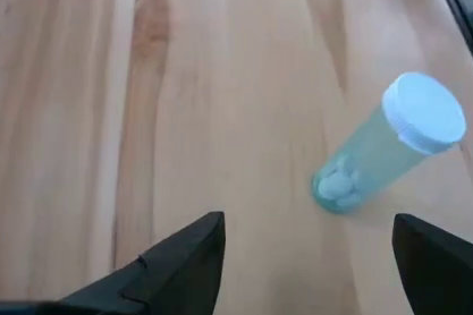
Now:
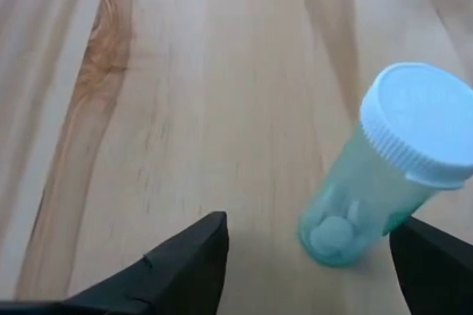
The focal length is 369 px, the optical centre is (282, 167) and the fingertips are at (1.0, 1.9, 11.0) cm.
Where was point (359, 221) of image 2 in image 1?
[359, 181]
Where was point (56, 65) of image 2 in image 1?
[112, 27]
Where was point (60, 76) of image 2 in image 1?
[117, 37]
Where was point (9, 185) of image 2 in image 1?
[94, 129]
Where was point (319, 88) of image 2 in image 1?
[318, 65]
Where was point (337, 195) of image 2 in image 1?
[347, 161]
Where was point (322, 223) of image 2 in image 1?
[330, 176]
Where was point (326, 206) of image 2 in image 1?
[337, 167]
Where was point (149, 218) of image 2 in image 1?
[204, 165]
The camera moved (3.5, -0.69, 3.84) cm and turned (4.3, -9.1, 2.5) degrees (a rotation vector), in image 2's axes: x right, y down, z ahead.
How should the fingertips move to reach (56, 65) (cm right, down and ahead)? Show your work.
Match in image 1: (112, 27)
Lens distortion: small
With the camera's turn undone = (112, 27) rotated by (-4.3, 9.1, -2.5) degrees = (177, 71)
Shift in x = 177 − 56 = 121 px
Pixels from centre = 177 − 282 = -105 px
Depth = (focal length × move right − pixels from centre × move ahead) ÷ shift = (369 × 3.5 − (-105) × 3.84) ÷ 121 = (1291.5 − (-403.2)) ÷ 121 = 1694.7 ÷ 121 = 14.0 cm
Right of the camera = (x − centre x) × depth ÷ focal length = (56 − 282) × 14.0 ÷ 369 = -8.6 cm
Down from the camera = (y − centre y) × depth ÷ focal length = (65 − 167) × 14.0 ÷ 369 = -3.9 cm
Offset = (right, down, depth) − fingertips = (-8.6, -3.9, 14.0) − (1.0, 1.9, 11.0) = (-9.6, -5.8, 3.0) cm
If I closed now, would that point be between the fingertips? no
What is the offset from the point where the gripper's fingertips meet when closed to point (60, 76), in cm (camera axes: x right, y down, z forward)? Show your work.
Match in image 1: (117, 37)
Lens distortion: small
With the camera's turn undone = (117, 37) rotated by (-4.3, 9.1, -2.5) degrees = (181, 79)
Shift in x = 181 − 60 = 121 px
Pixels from centre = 181 − 282 = -101 px
Depth = (focal length × move right − pixels from centre × move ahead) ÷ shift = (369 × 3.5 − (-101) × 3.84) ÷ 121 = (1291.5 − (-387.84)) ÷ 121 = 1679.34 ÷ 121 = 13.9 cm
Right of the camera ≈ -8.5 cm
Down from the camera ≈ -3.5 cm
Offset = (right, down, depth) − fingertips = (-8.5, -3.5, 13.9) − (1.0, 1.9, 11.0) = (-9.5, -5.4, 2.9) cm
If I closed now, would that point be between the fingertips? no
